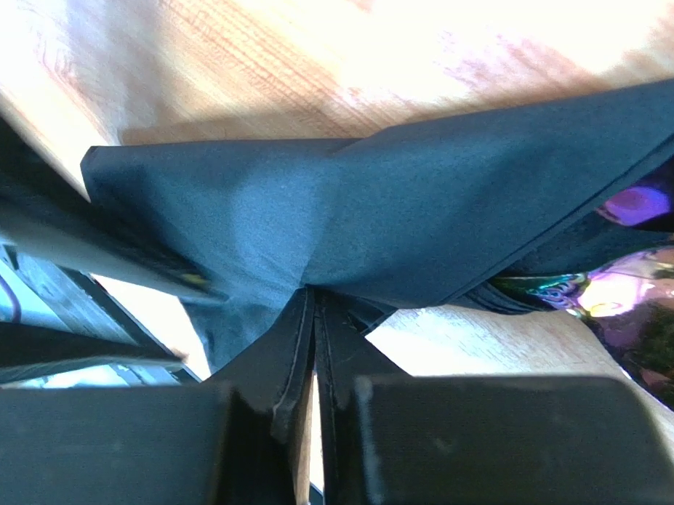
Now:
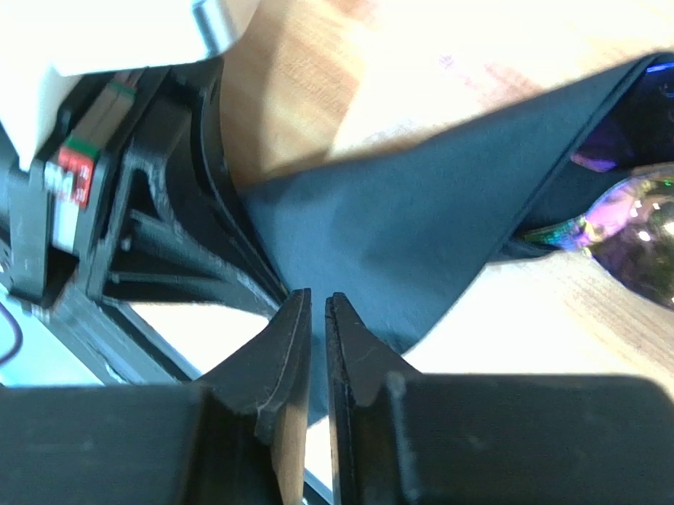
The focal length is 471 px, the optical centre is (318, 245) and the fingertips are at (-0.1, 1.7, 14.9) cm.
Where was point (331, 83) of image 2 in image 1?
[285, 68]
